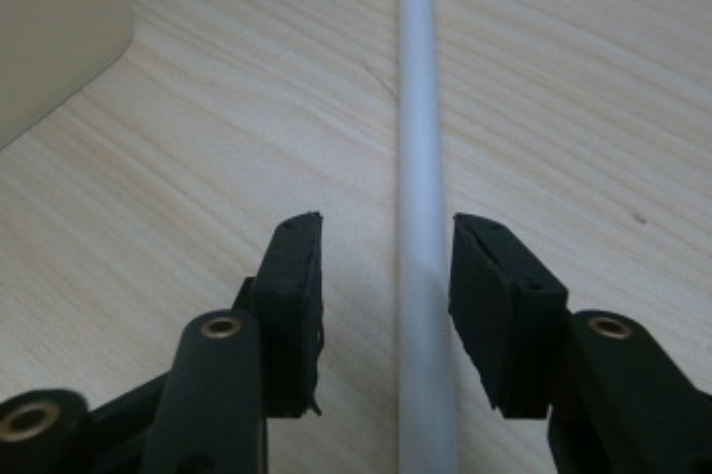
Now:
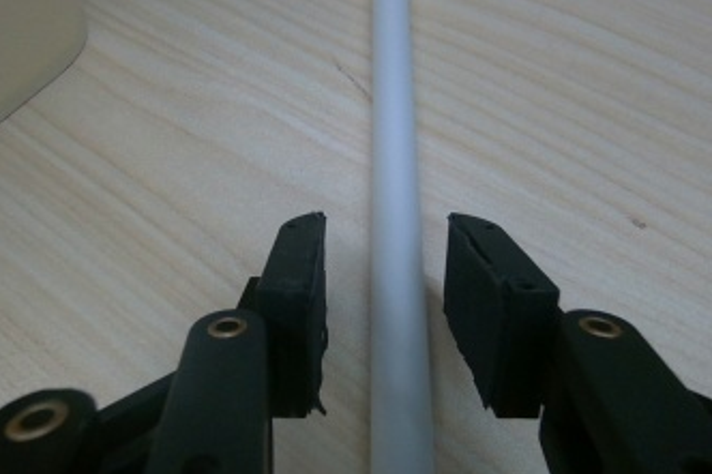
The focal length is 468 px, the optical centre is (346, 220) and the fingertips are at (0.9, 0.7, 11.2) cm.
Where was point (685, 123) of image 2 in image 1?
[684, 130]
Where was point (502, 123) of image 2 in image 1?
[517, 125]
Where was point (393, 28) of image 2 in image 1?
[419, 35]
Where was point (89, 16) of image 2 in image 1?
[135, 13]
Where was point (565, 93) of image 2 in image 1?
[574, 99]
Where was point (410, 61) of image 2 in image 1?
[434, 64]
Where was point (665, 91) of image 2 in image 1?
[667, 101]
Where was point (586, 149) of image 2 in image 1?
[593, 150]
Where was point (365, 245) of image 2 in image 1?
[392, 234]
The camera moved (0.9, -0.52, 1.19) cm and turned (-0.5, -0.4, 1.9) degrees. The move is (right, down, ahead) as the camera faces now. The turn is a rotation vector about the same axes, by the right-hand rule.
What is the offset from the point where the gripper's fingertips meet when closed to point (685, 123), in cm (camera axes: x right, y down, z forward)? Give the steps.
In image 1: (684, 130)
Lens distortion: small
Without the rotation = (684, 130) rotated by (0.5, 0.4, -1.9) degrees = (686, 114)
Shift in y = 114 - 123 = -9 px, too small to triangulate
Depth ≈ 14.0 cm
Right of the camera = (x - centre x) * depth / focal length = (685 - 346) * 14.0 / 468 = 10.1 cm
Down from the camera = (y - centre y) * depth / focal length = (123 - 220) * 14.0 / 468 = -2.9 cm
From the fingertips = (right, down, depth) - fingertips = (10.1, -2.9, 14.0) - (0.9, 0.7, 11.2) = (9.2, -3.6, 2.8) cm
Between the fingers? no
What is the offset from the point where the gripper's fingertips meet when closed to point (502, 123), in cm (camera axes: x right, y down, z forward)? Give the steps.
In image 1: (517, 125)
Lens distortion: small
Without the rotation = (517, 125) rotated by (0.5, 0.4, -1.9) degrees = (518, 115)
Shift in x = 518 - 502 = 16 px
Pixels from centre = 518 - 346 = 172 px
Depth = (focal length * move right - pixels from centre * move ahead) / shift = (468 * 0.9 - 172 * 1.19) / 16 = (421.2 - 204.68) / 16 = 216.52 / 16 = 13.5 cm
Right of the camera = (x - centre x) * depth / focal length = (502 - 346) * 13.5 / 468 = 4.5 cm
Down from the camera = (y - centre y) * depth / focal length = (123 - 220) * 13.5 / 468 = -2.8 cm
From the fingertips = (right, down, depth) - fingertips = (4.5, -2.8, 13.5) - (0.9, 0.7, 11.2) = (3.6, -3.5, 2.3) cm
Between the fingers? no
